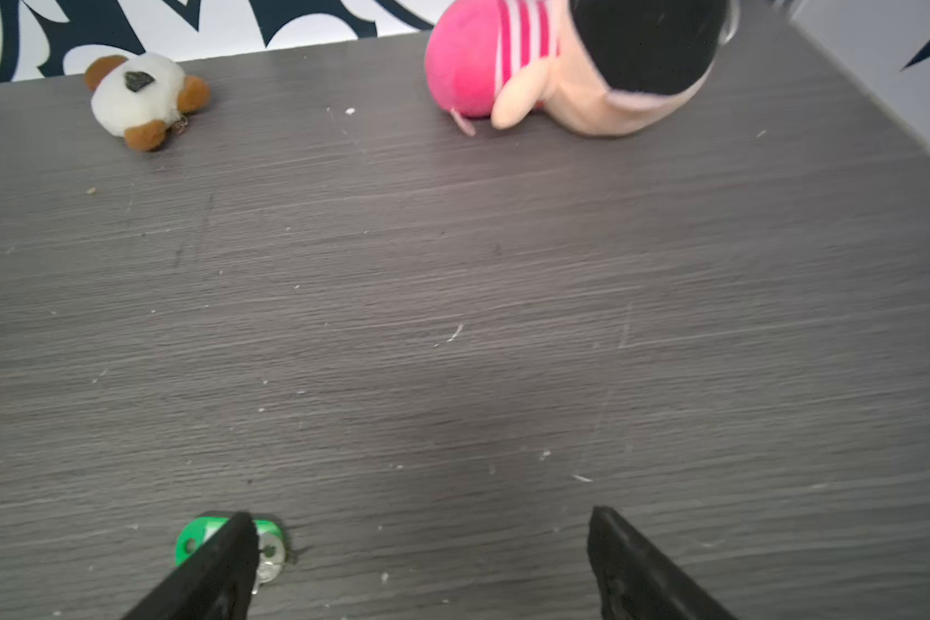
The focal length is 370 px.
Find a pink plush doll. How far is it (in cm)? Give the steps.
Pixel: (604, 52)
Edge pixels: (425, 56), (714, 56)
Span in the image = 714 - 425 = 289 px
True span ≈ 17.2 cm
Depth = focal length · true span / span in the image = 370 · 17.2 / 289 = 22.0 cm
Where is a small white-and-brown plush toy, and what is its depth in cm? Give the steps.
Pixel: (147, 95)
Edge pixels: (104, 127), (172, 61)
Span in the image = √((172 - 104)² + (127 - 61)²) = 95 px
True span ≈ 7.3 cm
Depth = focal length · true span / span in the image = 370 · 7.3 / 95 = 28.4 cm
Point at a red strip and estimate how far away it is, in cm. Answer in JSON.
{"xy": [505, 15], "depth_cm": 23.4}
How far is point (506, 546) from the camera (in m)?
0.16
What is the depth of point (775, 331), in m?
0.20
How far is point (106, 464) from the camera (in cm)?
18.9
